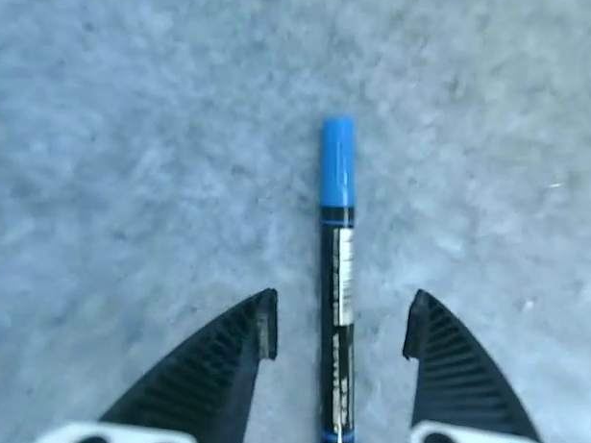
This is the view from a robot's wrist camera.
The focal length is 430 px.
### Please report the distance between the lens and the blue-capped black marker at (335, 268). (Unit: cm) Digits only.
13.0

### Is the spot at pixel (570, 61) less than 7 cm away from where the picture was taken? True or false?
false

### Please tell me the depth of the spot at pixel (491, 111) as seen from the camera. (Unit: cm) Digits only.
13.3

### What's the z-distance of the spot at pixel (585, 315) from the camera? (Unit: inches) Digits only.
5.6

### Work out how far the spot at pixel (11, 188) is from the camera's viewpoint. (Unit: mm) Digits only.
128

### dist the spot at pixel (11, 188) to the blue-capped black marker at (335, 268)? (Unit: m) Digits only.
0.097

